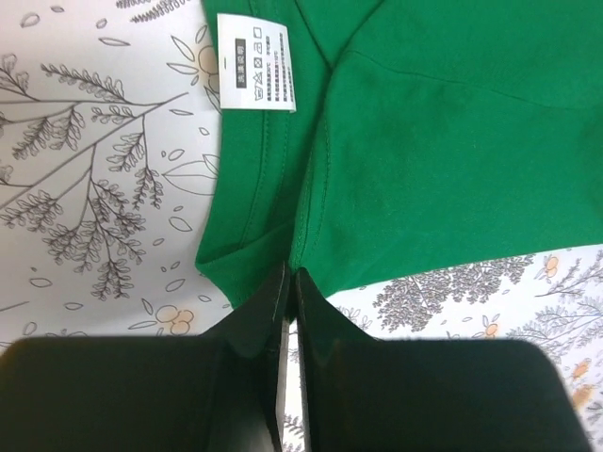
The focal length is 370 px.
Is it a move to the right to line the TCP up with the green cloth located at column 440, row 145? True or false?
True
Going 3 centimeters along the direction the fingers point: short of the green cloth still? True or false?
True
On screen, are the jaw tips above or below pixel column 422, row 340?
Above
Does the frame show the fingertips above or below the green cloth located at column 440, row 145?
Below
